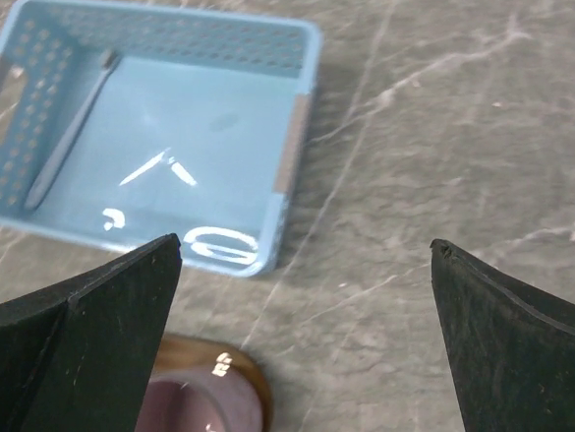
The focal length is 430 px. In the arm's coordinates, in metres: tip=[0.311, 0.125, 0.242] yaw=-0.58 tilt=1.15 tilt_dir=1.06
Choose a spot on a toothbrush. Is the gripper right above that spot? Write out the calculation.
Toothbrush: at (42, 183)
Spot straight below the gripper: (354, 287)
Offset right in the picture ≈ -0.311 m
Offset up in the picture ≈ 0.104 m
Picture right, in the arm's axes = (cos(yaw), sin(yaw)) = (cos(-0.58), sin(-0.58)) = (0.836, -0.548)
Picture up, in the arm's axes = (-sin(yaw), cos(yaw)) = (0.548, 0.836)
Move = offset right * picture right + offset up * picture up = -0.311 * (0.836, -0.548) + 0.104 * (0.548, 0.836) = (-0.203, 0.257) m
Target = tip + move = (0.311, 0.125) + (-0.203, 0.257) = (0.108, 0.382) m
Distance to move = sqrt((-0.203)^2 + 0.257^2) = 0.328 m
Lined up (within 0.02 m)? 0.328 >= 0.02, so no
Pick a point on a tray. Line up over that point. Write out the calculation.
Tray: at (181, 161)
Spot straight below the gripper: (354, 287)
Offset right in the picture ≈ -0.167 m
Offset up in the picture ≈ 0.121 m
Picture right, in the arm's axes = (cos(yaw), sin(yaw)) = (cos(-0.58), sin(-0.58)) = (0.836, -0.548)
Picture up, in the arm's axes = (-sin(yaw), cos(yaw)) = (0.548, 0.836)
Move = offset right * picture right + offset up * picture up = -0.167 * (0.836, -0.548) + 0.121 * (0.548, 0.836) = (-0.073, 0.193) m
Target = tip + move = (0.311, 0.125) + (-0.073, 0.193) = (0.238, 0.318) m
Distance to move = sqrt((-0.073)^2 + 0.193^2) = 0.206 m
Already lined up (within 0.02 m)? 0.206 >= 0.02, so no
